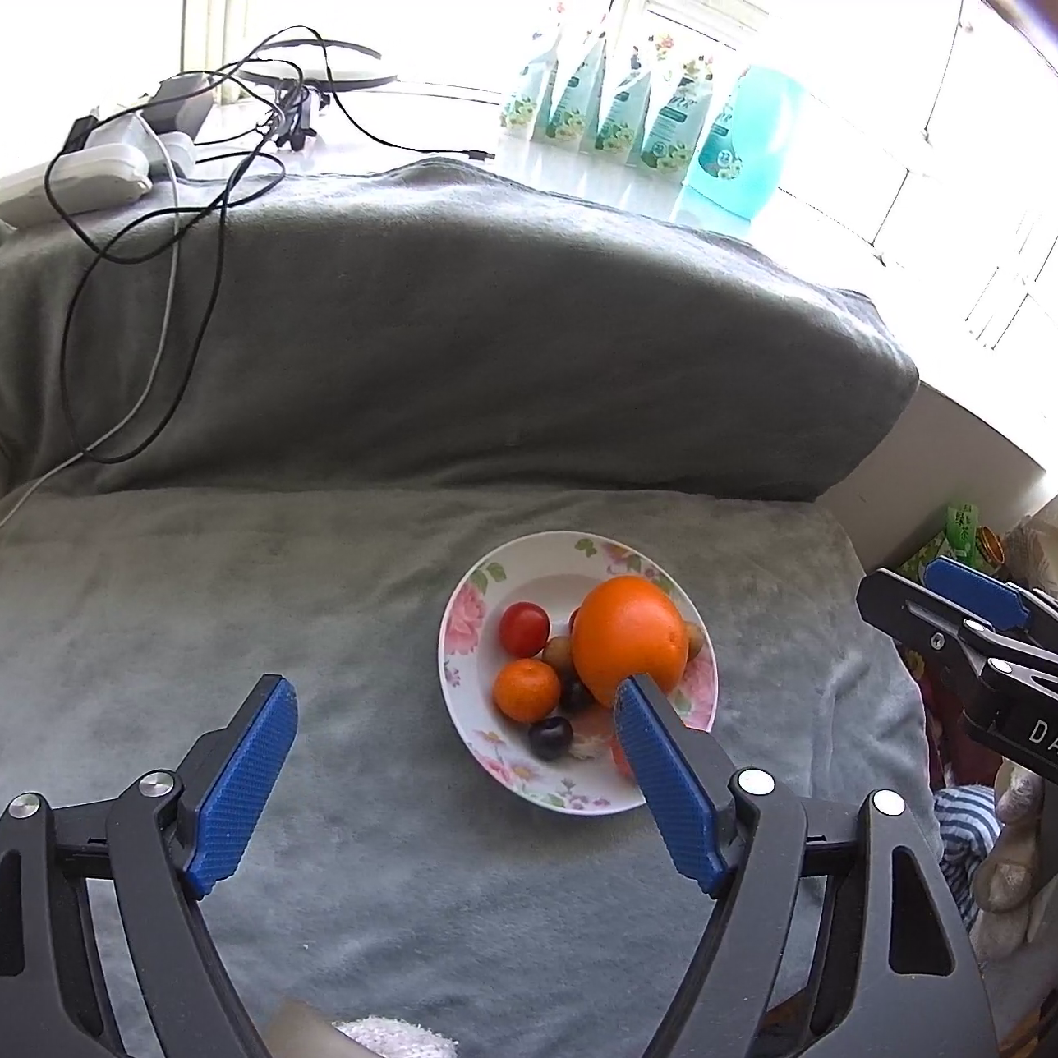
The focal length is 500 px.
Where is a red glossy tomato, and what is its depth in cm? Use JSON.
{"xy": [522, 628], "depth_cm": 28.9}
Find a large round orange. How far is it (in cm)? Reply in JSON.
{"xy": [627, 632], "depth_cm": 24.0}
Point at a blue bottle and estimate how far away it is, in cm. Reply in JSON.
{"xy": [737, 164], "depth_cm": 40.9}
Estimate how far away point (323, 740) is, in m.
0.262
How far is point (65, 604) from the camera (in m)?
0.270
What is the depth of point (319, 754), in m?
0.258
